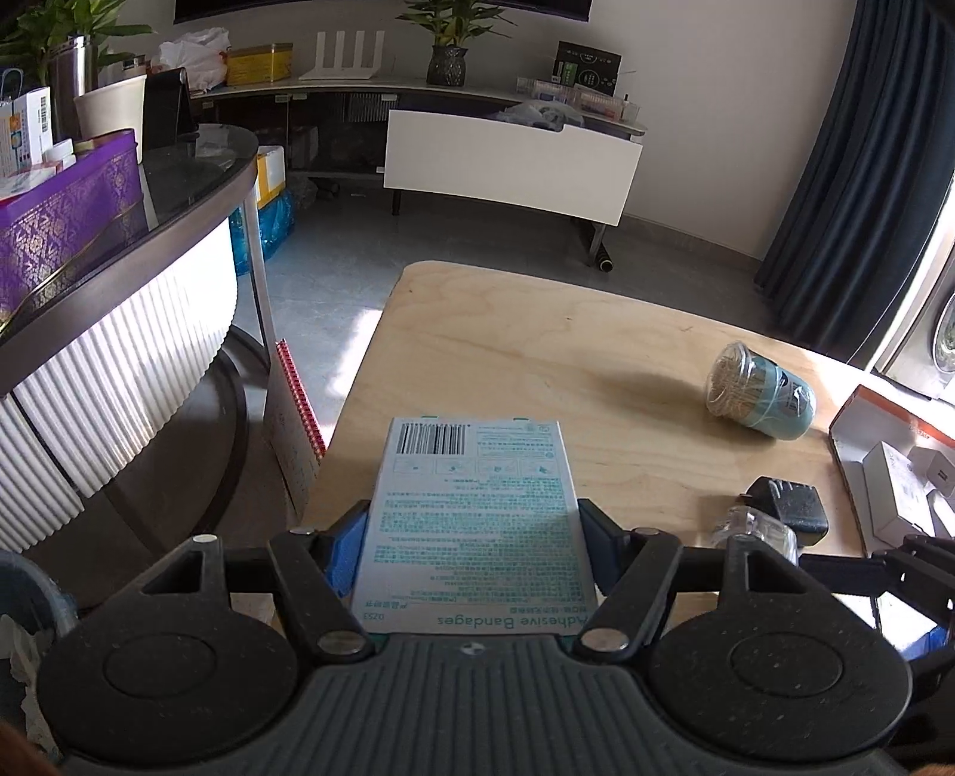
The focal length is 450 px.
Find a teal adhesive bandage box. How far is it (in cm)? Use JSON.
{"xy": [475, 520], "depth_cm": 12.5}
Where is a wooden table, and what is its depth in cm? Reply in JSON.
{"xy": [538, 335], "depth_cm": 30.9}
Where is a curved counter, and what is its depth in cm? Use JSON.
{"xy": [120, 287], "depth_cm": 21.5}
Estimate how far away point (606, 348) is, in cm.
31.2
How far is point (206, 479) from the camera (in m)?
0.577
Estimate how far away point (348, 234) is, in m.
1.150
